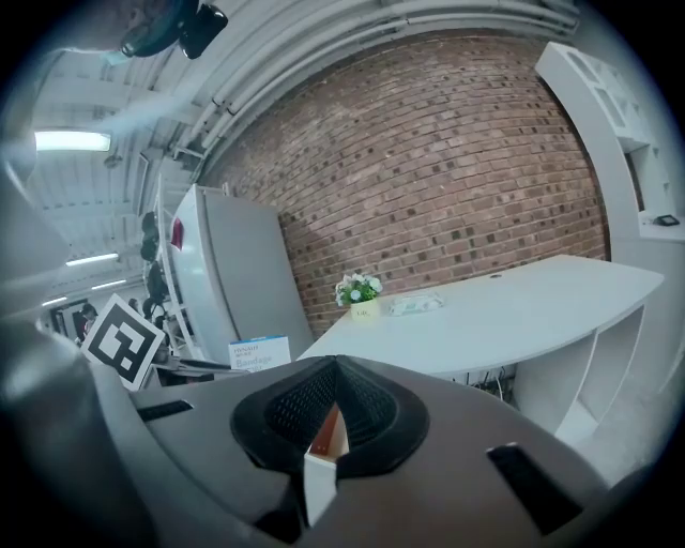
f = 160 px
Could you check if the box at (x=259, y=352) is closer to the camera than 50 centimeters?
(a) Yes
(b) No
a
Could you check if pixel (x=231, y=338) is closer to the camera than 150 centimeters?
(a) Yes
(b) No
a
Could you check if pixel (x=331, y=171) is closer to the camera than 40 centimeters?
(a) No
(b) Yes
a
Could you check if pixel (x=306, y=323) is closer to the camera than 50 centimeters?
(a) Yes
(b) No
b
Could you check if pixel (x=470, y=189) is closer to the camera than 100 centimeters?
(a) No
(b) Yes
b
